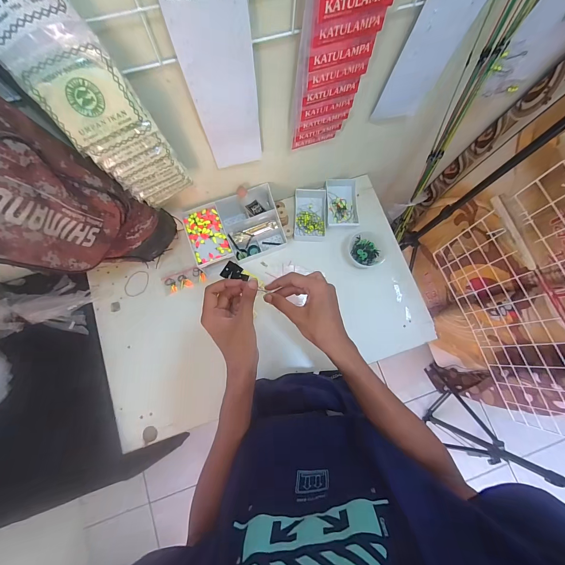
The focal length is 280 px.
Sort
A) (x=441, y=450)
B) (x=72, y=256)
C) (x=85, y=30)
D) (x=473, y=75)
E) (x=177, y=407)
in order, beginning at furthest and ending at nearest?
1. (x=177, y=407)
2. (x=473, y=75)
3. (x=72, y=256)
4. (x=441, y=450)
5. (x=85, y=30)

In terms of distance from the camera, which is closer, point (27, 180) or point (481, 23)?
point (27, 180)

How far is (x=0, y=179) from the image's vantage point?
0.291m

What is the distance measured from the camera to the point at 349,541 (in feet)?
0.707

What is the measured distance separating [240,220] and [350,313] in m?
0.389

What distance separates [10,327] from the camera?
0.658 metres

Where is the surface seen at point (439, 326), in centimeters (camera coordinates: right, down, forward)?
(66.9, 18.5, 117.6)

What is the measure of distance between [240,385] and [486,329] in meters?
0.890

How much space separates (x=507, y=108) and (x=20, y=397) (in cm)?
141.1

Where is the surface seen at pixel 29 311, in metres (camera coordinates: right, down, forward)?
(-0.606, 0.071, 0.664)

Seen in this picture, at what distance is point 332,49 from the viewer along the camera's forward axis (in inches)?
14.83

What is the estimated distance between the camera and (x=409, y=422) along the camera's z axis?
359mm

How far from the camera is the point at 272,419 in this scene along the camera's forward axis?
0.380 m

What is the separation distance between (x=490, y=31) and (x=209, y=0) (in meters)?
0.436

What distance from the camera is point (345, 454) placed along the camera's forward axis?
0.334 meters

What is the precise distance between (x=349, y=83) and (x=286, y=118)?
11.9 centimetres

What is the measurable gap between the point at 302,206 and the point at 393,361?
3.115 ft

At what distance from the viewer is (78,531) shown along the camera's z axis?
3.450ft

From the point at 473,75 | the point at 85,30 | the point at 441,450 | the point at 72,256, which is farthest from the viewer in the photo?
the point at 473,75

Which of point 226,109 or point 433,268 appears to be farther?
point 433,268

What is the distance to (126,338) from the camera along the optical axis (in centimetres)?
69.8

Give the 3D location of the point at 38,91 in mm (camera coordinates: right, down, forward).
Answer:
(-268, -210, 304)

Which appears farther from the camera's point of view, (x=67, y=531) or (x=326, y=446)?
(x=67, y=531)
